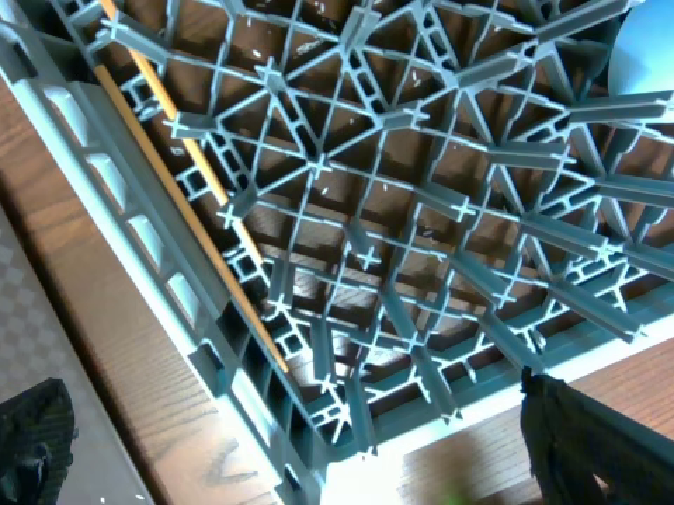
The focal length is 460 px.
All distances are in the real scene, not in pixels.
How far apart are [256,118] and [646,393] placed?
1.196 feet

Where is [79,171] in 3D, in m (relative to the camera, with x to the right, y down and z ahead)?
(-0.126, -0.040, 0.211)

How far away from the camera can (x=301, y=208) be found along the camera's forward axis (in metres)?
0.309

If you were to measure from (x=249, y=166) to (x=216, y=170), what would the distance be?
0.022 meters

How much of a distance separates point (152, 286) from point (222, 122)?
124 millimetres

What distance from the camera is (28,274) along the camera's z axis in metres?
0.316

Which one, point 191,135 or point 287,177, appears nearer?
point 191,135

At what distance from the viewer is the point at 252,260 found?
31.9 centimetres

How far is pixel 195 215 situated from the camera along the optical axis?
303 millimetres

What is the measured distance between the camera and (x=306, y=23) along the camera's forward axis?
28.4cm

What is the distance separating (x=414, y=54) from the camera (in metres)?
0.288

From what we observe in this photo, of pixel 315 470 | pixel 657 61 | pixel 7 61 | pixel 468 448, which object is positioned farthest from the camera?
pixel 468 448

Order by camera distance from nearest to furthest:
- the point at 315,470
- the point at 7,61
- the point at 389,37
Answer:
the point at 7,61 < the point at 389,37 < the point at 315,470

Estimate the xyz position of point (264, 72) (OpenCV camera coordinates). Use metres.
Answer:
(-0.045, -0.112, 0.279)

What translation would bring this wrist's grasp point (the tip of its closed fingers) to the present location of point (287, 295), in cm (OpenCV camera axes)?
(-2.2, -0.7, 20.1)

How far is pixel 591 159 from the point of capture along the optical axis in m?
0.314

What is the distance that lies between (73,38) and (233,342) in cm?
21.8

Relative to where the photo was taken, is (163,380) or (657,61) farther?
(163,380)

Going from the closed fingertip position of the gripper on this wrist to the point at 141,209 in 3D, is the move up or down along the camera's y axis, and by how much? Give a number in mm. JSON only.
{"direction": "up", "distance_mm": 59}

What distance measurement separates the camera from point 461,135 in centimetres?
31.2

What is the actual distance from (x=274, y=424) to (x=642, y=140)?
0.305m

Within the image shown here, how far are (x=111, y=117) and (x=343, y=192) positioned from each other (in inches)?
6.19

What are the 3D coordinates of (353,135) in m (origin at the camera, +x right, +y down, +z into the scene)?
(0.010, -0.078, 0.304)

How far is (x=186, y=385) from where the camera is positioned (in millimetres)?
353

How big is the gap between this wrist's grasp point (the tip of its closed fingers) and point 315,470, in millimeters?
249

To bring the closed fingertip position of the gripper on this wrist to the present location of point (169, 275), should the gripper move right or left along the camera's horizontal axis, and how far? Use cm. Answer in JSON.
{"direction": "left", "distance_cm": 8.5}

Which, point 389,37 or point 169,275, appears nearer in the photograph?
point 169,275
